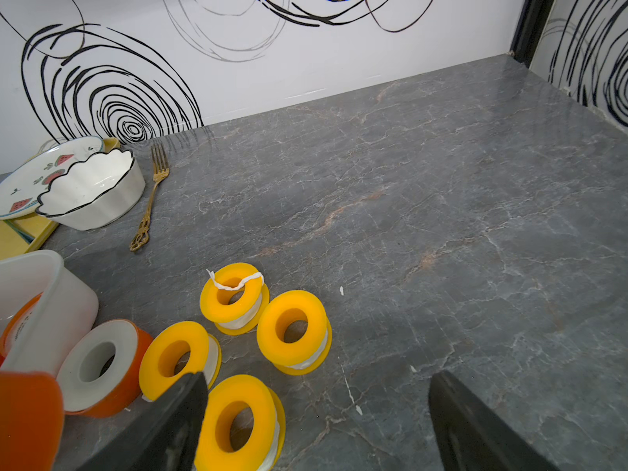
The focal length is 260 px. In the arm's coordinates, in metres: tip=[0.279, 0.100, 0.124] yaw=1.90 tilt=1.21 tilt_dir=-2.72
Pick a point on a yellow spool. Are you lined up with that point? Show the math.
Yellow spool: pixel (297, 358)
Spot straight below the gripper: (357, 433)
Error right in the image: about -0.037 m
Error up in the image: about 0.040 m
Image right, in the arm's axes = (cos(yaw), sin(yaw)) = (cos(1.90), sin(1.90)) = (-0.323, 0.946)
Image up, in the arm's axes = (-sin(yaw), cos(yaw)) = (-0.946, -0.323)
Move = error right * image right + error up * image up = -0.037 * (-0.323, 0.946) + 0.040 * (-0.946, -0.323) = (-0.026, -0.048) m
Target = tip + move = (0.279, 0.100) + (-0.026, -0.048) = (0.253, 0.052) m
Length of the move = sqrt((-0.026)^2 + (-0.048)^2) = 0.055 m
Lined up (within 0.02 m)? 0.055 >= 0.02, so no
